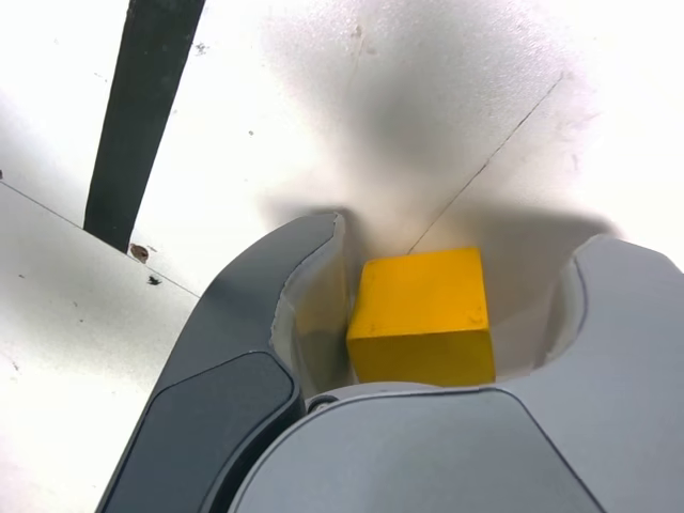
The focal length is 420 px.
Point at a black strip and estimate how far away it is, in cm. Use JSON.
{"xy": [160, 27], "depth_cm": 12.0}
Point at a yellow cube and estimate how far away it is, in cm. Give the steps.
Pixel: (419, 328)
Opposite edges: (348, 331), (487, 314)
Span in the image = √((487 − 348)² + (331 − 314)²) = 140 px
True span ≈ 3.8 cm
Distance from the camera = focal length × true span / span in the image = 420 × 3.8 / 140 = 11.4 cm
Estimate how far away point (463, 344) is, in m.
0.11
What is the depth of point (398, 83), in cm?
11.6
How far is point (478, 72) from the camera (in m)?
0.11
